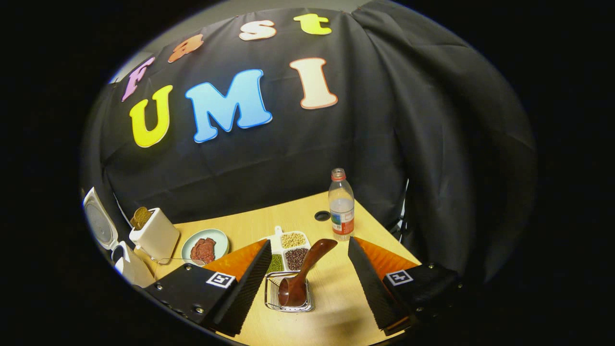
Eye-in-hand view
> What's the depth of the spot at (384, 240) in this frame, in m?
It's roughly 0.328 m from the lens.
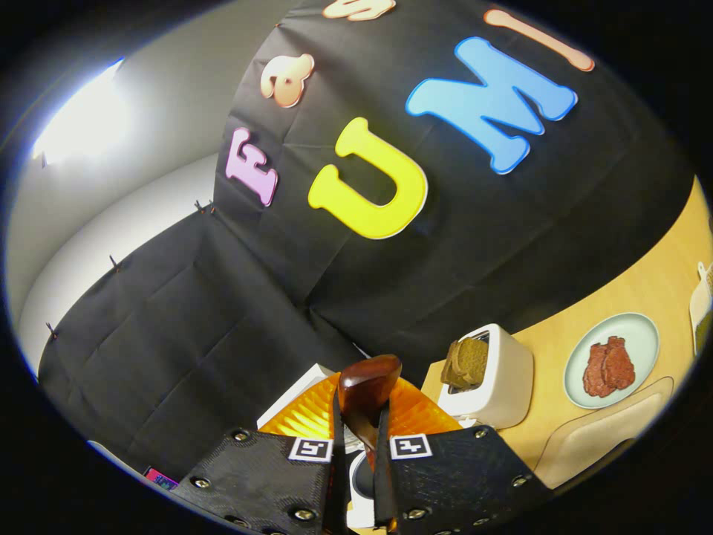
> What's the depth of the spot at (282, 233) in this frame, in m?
It's roughly 0.811 m from the lens.
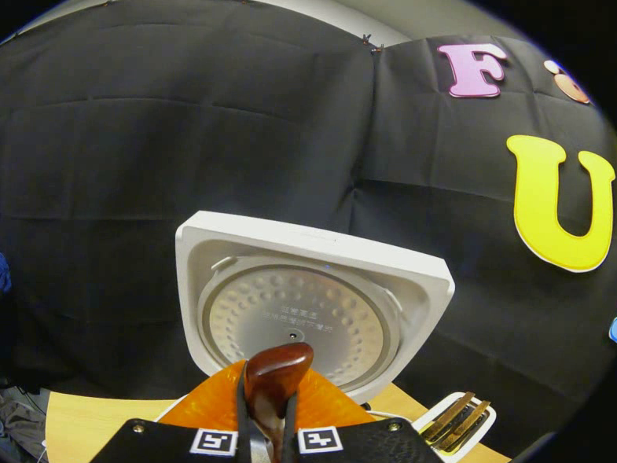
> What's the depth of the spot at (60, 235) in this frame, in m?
It's roughly 0.418 m from the lens.
